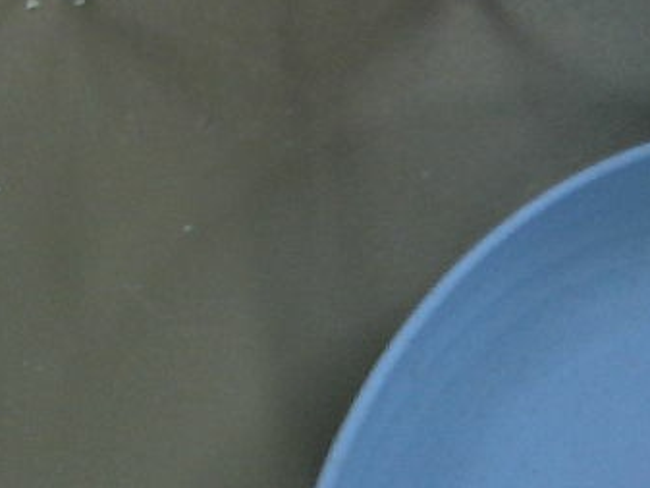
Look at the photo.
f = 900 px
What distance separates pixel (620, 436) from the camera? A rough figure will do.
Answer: About 21 cm.
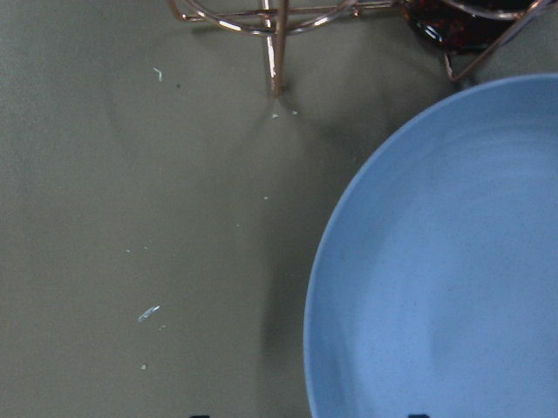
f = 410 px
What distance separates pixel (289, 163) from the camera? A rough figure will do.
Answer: About 20 cm.
